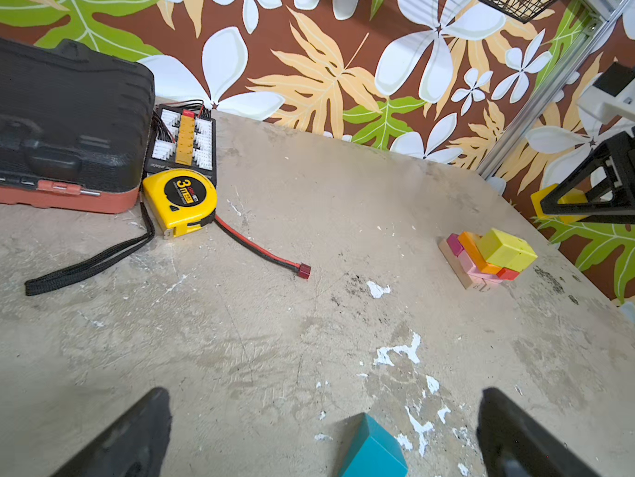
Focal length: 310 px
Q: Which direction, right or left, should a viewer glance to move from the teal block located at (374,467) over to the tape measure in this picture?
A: left
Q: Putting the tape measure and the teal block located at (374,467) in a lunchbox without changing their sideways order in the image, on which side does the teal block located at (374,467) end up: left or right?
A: right
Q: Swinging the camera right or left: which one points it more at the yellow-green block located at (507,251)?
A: right
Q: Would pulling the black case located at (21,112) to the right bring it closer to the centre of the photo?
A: yes
